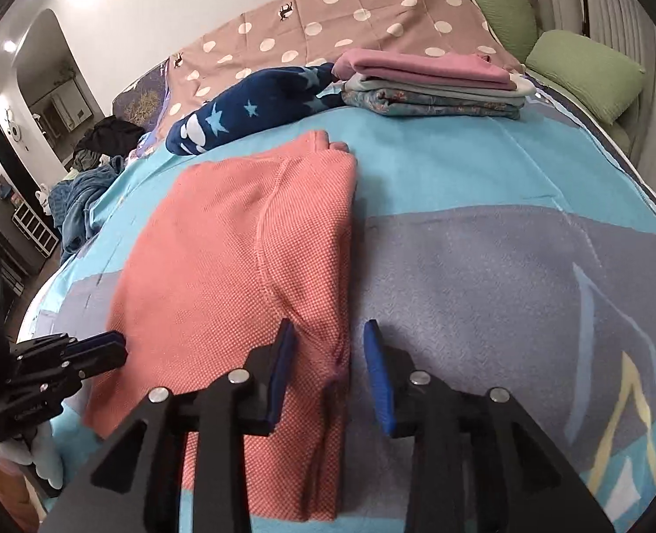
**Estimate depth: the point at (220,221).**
Roughly 180 millimeters.

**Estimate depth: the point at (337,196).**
Roughly 155 millimeters.

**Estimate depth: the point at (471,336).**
Roughly 108 millimeters.

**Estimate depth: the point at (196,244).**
Roughly 173 millimeters.

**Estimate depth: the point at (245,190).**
Roughly 196 millimeters.

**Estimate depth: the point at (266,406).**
Roughly 70 millimeters.

